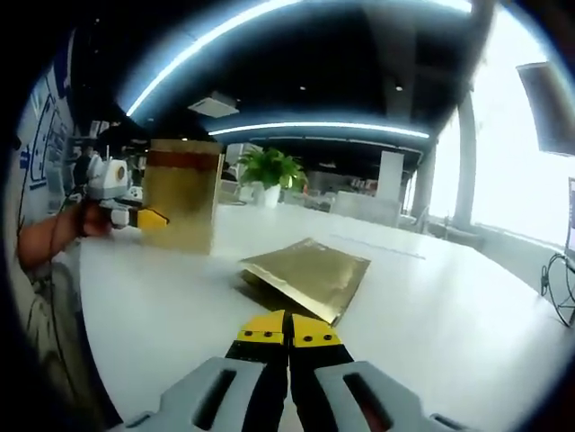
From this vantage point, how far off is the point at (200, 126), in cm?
435.3 centimetres
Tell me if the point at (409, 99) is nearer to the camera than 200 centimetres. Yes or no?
No
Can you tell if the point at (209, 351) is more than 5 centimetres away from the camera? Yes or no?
Yes
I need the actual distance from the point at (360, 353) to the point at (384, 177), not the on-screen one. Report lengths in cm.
534.9 centimetres
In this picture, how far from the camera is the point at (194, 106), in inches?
127.2 inches
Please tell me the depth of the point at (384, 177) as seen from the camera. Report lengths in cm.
472.9 centimetres
